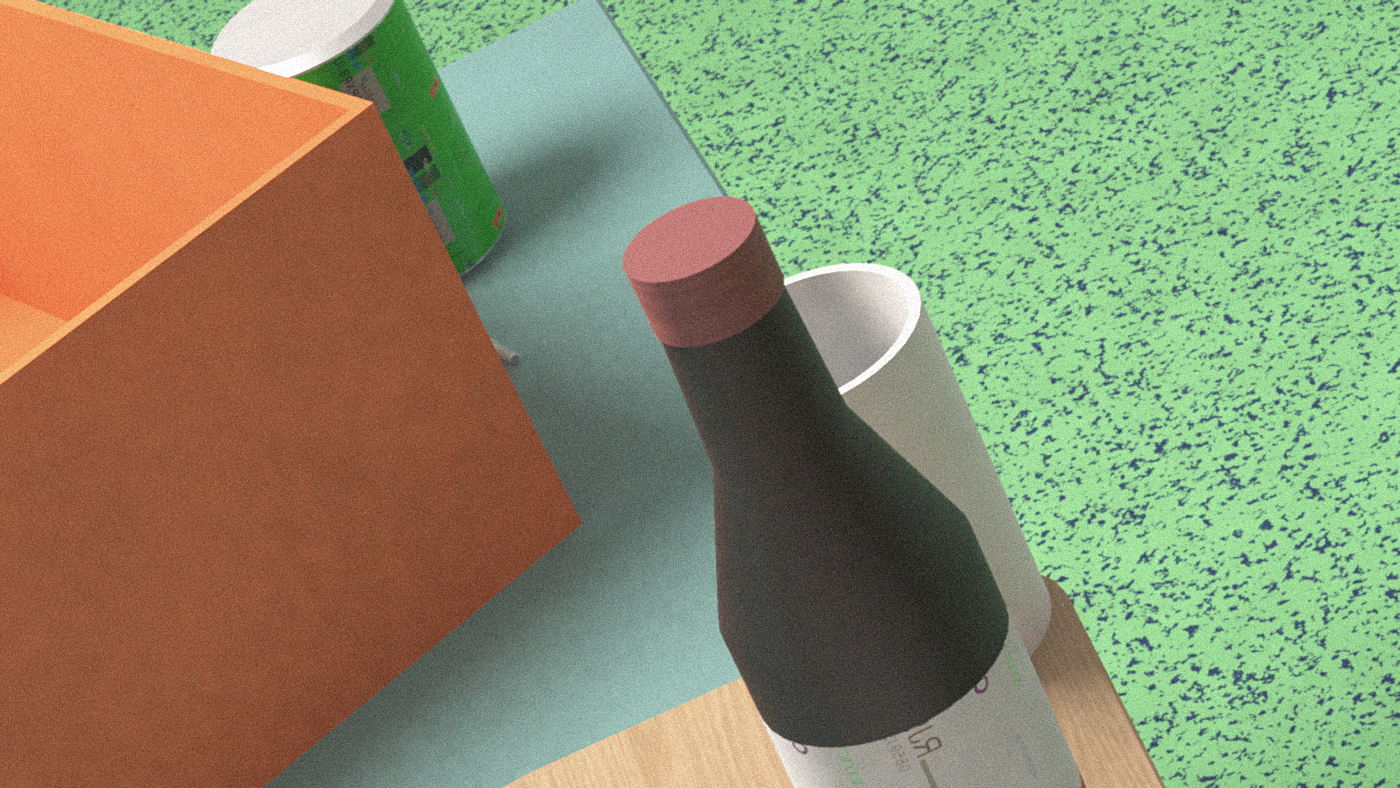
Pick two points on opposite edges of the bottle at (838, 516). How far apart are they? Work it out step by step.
Actual size ≈ 5.0 cm
Endpoints: (716, 571), (925, 478)
Size in pixels = √((925 − 716)² + (571 − 478)²) = 229 px
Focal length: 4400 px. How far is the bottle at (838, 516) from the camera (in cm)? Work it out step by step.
Depth = focal length × actual size ÷ size in pixels = 4400 × 5.0 ÷ 229 = 96.1 cm
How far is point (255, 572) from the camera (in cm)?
137.7
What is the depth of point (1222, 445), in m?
2.46
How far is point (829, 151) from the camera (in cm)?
290.4
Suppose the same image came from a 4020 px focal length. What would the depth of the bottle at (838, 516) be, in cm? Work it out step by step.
Depth = focal length × actual size ÷ size in pixels = 4020 × 5.0 ÷ 229 = 87.8 cm
